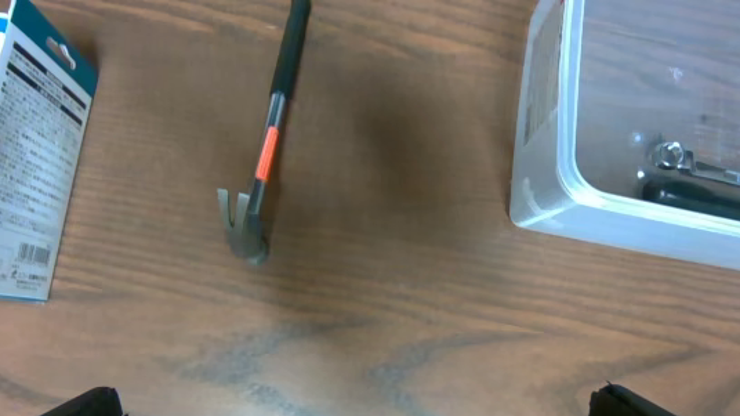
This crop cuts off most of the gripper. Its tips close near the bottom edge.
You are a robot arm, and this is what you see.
To be in line with the black-and-yellow screwdriver, the fingertips should slide 209 millimetres to the right.
The straight-line distance between the gripper tips and the box at (x=6, y=133) is 234 millimetres.
The black-and-yellow screwdriver lies ahead of the gripper tips, along the gripper axis, by 216 millimetres.
